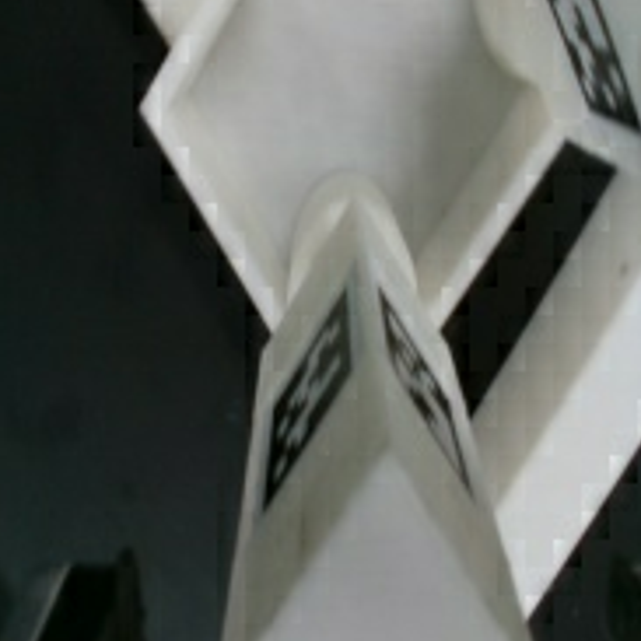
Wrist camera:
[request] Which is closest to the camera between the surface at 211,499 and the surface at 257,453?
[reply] The surface at 257,453
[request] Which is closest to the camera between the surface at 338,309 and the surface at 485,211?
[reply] The surface at 338,309
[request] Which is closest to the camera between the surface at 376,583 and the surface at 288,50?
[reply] The surface at 376,583
